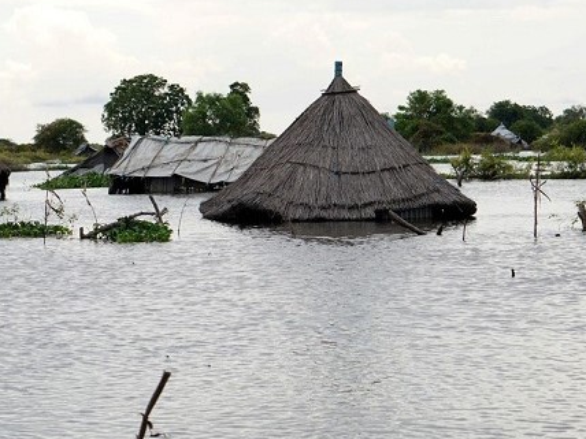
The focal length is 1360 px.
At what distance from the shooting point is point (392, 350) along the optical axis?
15731 mm

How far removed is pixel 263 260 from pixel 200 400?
12881 millimetres

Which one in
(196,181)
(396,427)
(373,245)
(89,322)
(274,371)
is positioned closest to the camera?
(396,427)

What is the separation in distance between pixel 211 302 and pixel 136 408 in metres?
7.50

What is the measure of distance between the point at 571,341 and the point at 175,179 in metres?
39.4

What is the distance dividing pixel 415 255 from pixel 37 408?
46.5 ft

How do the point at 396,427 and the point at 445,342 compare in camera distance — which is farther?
the point at 445,342

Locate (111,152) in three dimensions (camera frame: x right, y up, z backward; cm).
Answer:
(-921, 341, -6895)

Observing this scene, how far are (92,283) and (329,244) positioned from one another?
7.04 metres

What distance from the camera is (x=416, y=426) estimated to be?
12.0 m

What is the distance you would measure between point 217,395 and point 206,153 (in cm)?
4038

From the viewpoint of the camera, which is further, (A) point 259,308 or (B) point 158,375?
(A) point 259,308

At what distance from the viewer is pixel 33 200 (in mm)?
52468

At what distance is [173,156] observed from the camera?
5416cm

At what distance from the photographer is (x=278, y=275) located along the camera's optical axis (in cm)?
2358

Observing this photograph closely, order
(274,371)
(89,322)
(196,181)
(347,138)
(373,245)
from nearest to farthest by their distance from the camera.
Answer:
(274,371) → (89,322) → (373,245) → (347,138) → (196,181)

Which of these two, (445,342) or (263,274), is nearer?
(445,342)

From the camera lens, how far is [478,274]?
2310 cm

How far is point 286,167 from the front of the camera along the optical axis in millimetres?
34065

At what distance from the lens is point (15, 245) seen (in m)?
30.5

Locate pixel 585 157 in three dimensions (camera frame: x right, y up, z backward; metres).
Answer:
(13.02, 2.74, -60.59)

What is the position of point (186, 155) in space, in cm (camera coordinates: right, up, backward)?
(-420, 255, -5373)

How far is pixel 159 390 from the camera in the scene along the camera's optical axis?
8.63 metres
